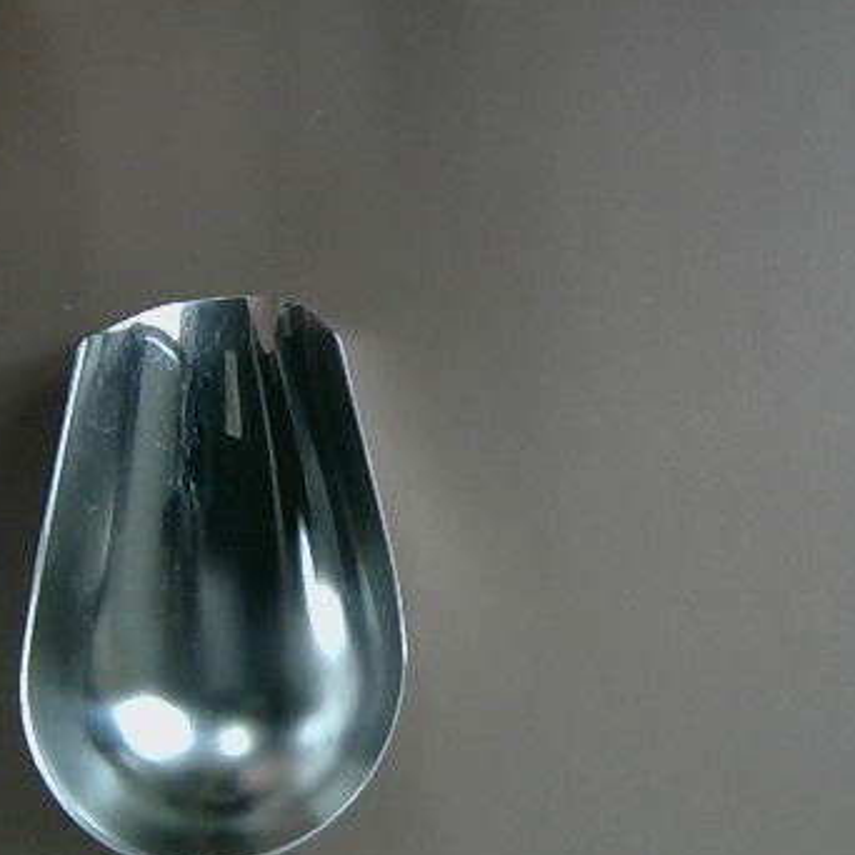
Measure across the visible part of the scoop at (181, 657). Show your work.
Actual size ≈ 9.9 cm
Opposite edges: (26, 637), (403, 686)
Apparent size = √((403 − 26)² + (686 − 637)²) = 380 px
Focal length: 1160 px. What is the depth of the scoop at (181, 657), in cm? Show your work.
Distance = focal length × actual size ÷ apparent size = 1160 × 9.9 ÷ 380 = 30.2 cm
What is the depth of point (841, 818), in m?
0.347
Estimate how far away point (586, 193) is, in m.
0.333
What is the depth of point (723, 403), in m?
0.338
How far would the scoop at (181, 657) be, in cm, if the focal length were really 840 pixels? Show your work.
Distance = focal length × actual size ÷ apparent size = 840 × 9.9 ÷ 380 = 21.9 cm
